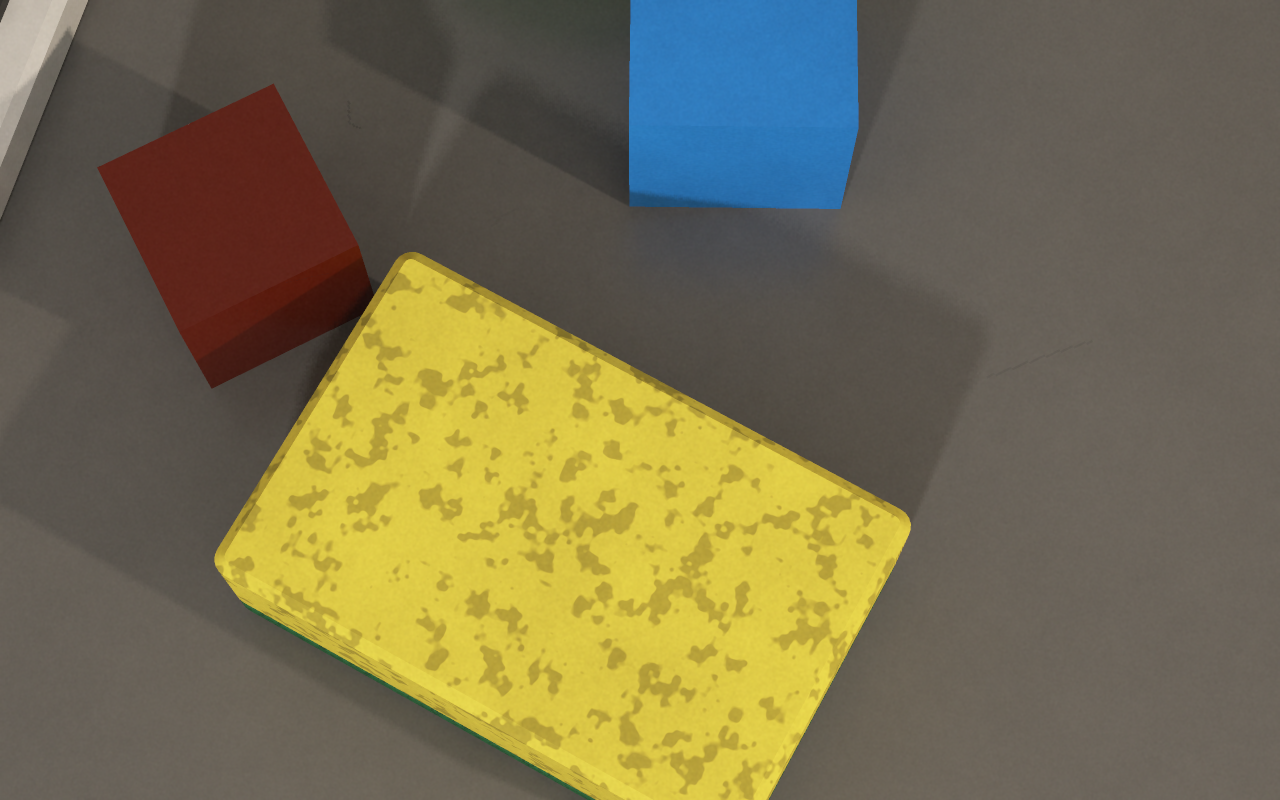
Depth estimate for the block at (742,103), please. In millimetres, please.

430

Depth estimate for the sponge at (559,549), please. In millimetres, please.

415

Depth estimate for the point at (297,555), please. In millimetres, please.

414

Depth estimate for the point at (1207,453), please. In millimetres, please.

453

